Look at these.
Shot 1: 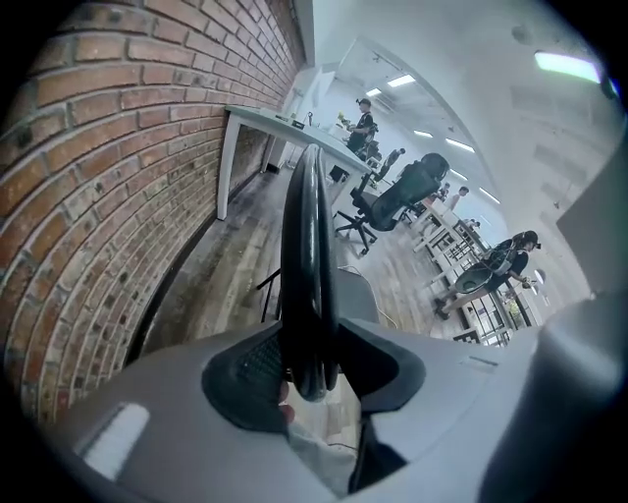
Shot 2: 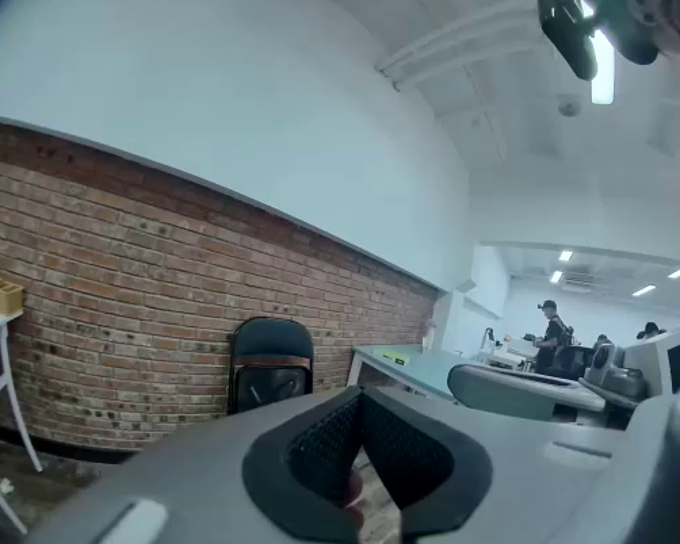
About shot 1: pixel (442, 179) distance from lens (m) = 0.9
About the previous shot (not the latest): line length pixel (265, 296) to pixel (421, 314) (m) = 1.6
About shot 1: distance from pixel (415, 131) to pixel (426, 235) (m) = 3.6
